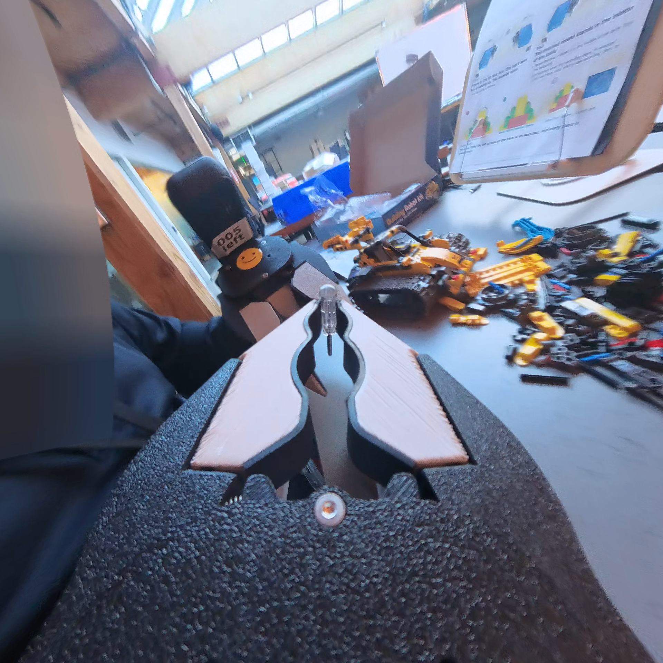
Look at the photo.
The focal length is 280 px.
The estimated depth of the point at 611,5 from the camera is 32.8 centimeters.
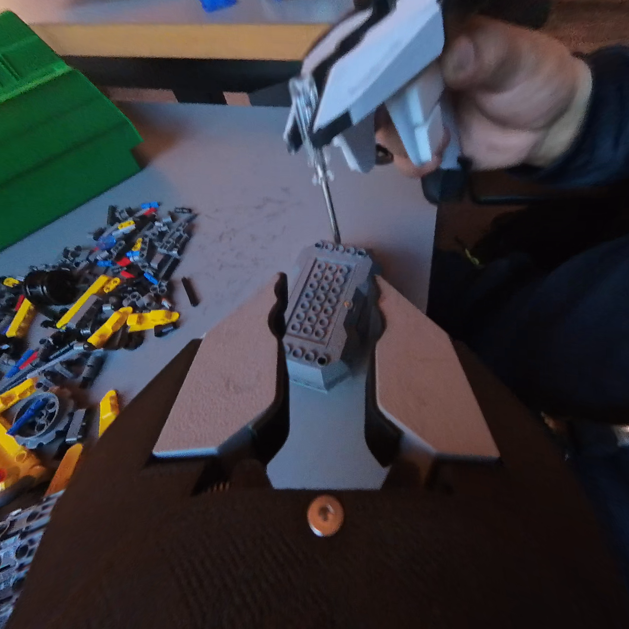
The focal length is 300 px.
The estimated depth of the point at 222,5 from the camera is 32.5 centimeters.
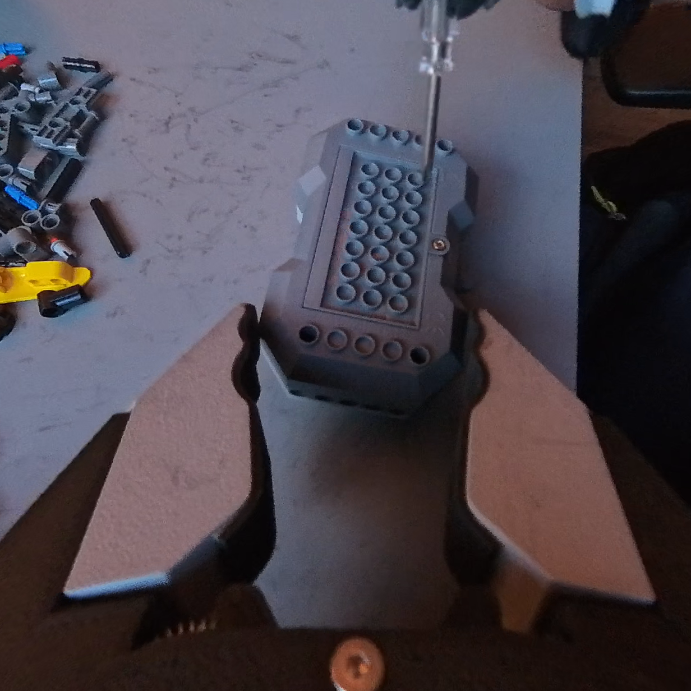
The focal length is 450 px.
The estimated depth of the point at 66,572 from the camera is 6.4 centimeters.
